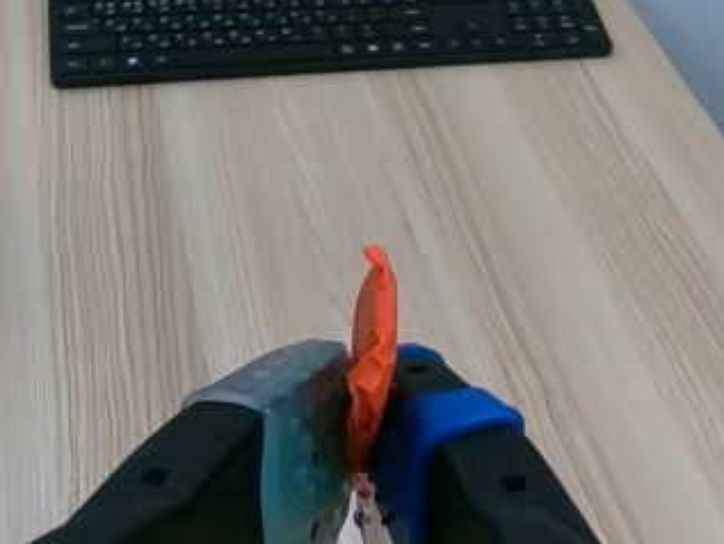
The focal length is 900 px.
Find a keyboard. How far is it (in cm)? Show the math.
Location: (218, 21)
Edges: (51, 32), (591, 0)
Size in the image = sqrt((591 - 51)**2 + (32 - 0)**2) = 541 px
Physical size ~ 41.6 cm
Distance from the camera = focal length * physical size / size in the image = 900 * 41.6 / 541 = 69.2 cm
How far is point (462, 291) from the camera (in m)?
0.552
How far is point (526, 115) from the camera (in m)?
0.659
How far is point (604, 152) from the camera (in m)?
0.646
